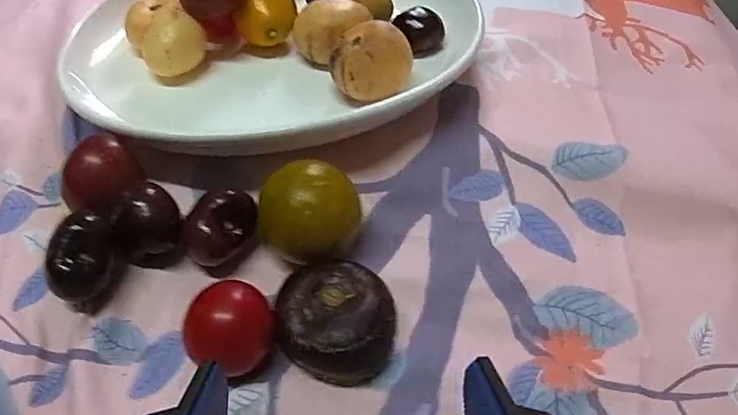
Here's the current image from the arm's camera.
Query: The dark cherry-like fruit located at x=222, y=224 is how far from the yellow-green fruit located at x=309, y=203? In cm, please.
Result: ~3.5 cm
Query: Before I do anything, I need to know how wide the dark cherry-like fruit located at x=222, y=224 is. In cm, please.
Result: Close to 2.8 cm.
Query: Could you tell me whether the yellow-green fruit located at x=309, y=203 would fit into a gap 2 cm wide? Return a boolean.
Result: false
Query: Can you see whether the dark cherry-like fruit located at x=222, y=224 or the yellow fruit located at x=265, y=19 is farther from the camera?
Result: The yellow fruit is the more distant one.
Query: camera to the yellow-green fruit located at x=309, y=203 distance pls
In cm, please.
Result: Roughly 16.7 cm.
